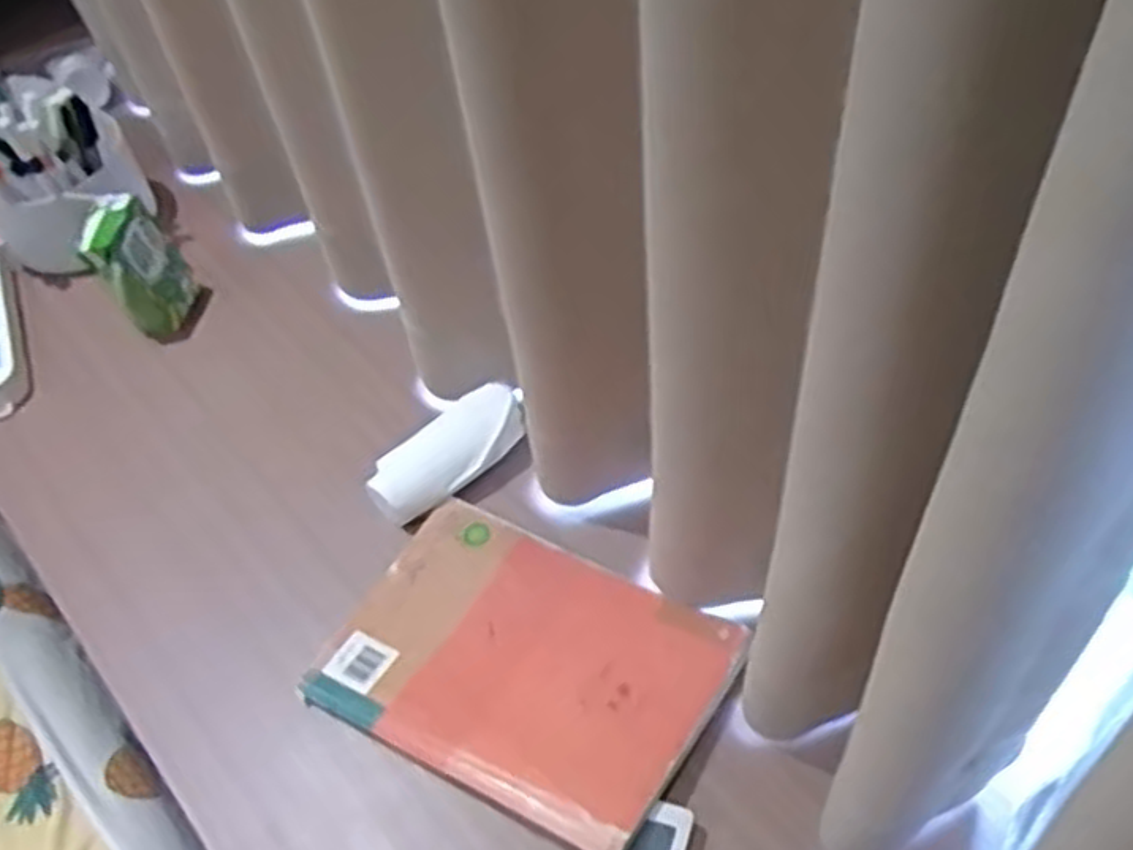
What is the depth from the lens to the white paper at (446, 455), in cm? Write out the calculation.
Opposite edges: (377, 506), (521, 396)
Real span across the line of sight ~ 14.1 cm
Span in pixels = sqrt((521 - 377)**2 + (506 - 396)**2) = 181 px
Focal length ~ 980 px
Distance = focal length * real span / span in pixels = 980 * 14.1 / 181 = 76.3 cm
